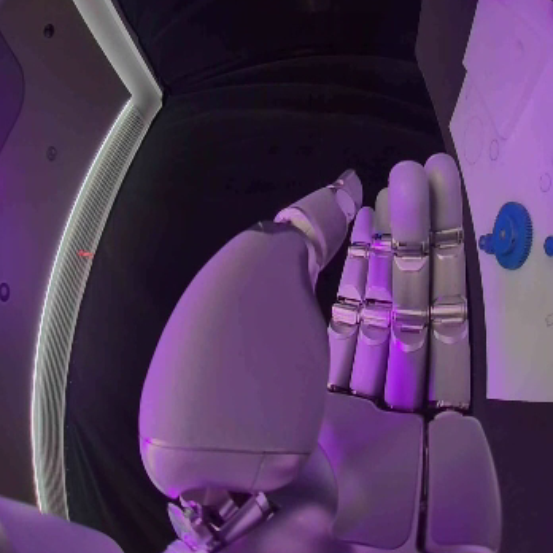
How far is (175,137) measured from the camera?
3.507ft

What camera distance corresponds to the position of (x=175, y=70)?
1.20 meters

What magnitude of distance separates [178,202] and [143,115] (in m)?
1.02

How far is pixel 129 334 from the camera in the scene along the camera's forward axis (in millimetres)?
865

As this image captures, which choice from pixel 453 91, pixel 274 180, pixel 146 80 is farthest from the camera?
pixel 146 80

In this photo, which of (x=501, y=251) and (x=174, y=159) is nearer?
(x=501, y=251)

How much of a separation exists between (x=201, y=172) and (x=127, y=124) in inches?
38.60

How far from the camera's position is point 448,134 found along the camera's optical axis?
29.5 centimetres

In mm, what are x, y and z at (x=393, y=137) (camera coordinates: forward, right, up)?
(568, 367, 362)

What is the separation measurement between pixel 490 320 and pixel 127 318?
3.958 feet

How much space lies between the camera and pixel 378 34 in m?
0.57

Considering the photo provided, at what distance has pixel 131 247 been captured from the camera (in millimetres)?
990

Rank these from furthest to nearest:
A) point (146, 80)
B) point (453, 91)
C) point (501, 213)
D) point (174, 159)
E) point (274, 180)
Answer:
point (146, 80), point (174, 159), point (274, 180), point (453, 91), point (501, 213)

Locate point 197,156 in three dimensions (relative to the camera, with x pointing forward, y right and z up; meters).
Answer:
(0.920, -0.377, 0.440)

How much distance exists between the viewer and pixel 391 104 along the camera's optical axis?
59.0 cm

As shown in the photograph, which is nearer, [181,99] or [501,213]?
[501,213]

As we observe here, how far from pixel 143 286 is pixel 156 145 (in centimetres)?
74.9

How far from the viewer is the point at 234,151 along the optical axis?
82.2 centimetres

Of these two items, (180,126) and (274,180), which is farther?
(180,126)

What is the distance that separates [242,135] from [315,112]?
0.31 meters

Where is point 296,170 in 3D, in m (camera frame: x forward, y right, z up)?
(0.680, 0.061, 0.281)

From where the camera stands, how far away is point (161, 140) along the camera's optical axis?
1.14m

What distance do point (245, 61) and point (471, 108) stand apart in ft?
3.75
